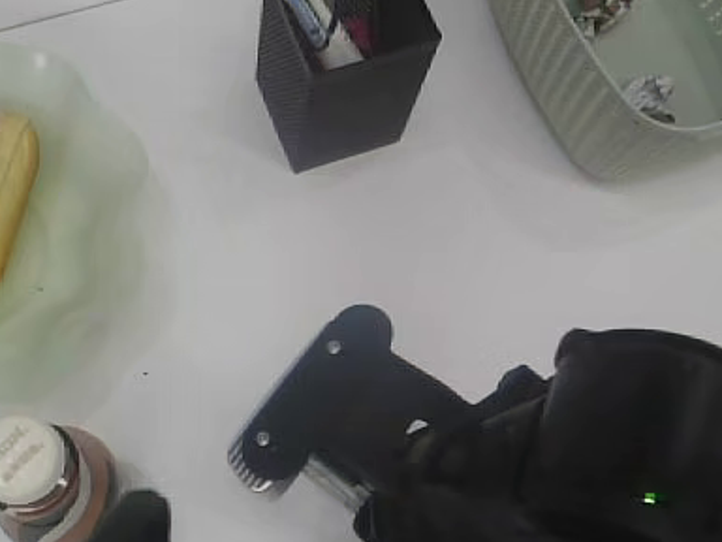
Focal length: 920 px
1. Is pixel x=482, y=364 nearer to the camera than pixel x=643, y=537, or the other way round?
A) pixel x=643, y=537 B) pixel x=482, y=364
A
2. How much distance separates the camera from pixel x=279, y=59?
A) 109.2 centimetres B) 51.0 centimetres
B
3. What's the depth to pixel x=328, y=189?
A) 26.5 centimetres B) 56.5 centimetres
B
